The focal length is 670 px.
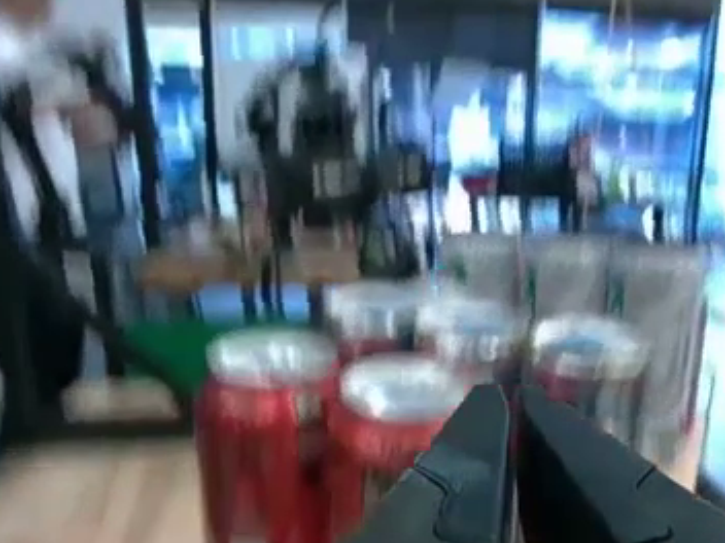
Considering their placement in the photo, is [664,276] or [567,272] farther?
[567,272]

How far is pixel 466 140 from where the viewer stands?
417.5 centimetres

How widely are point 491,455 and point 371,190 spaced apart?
57.4cm

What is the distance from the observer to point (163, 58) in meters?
3.683

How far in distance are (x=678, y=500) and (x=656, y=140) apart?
14.948 ft

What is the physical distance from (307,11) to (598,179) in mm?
2047

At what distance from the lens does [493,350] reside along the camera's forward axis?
10.98 inches

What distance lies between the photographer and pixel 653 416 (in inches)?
15.29

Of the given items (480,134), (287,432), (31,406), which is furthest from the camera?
(480,134)

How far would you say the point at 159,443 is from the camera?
0.784 meters

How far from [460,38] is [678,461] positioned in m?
4.002

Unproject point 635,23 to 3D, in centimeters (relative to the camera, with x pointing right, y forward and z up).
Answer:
(169.7, 403.1, 154.7)

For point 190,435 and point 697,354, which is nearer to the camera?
point 697,354

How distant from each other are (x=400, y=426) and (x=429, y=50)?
13.533ft

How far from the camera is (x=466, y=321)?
0.291m

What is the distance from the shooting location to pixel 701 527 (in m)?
0.057

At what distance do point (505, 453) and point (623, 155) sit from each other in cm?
446.3

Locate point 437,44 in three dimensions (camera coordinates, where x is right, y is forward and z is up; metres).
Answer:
(0.466, 4.090, 1.371)

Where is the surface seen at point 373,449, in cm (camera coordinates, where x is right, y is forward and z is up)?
(0.4, 23.3, -6.2)

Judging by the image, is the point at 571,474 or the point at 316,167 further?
the point at 316,167

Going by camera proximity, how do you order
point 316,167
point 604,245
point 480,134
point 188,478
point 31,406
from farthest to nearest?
point 480,134, point 31,406, point 188,478, point 316,167, point 604,245

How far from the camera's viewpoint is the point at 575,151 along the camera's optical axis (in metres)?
4.169

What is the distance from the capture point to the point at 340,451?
0.243 m
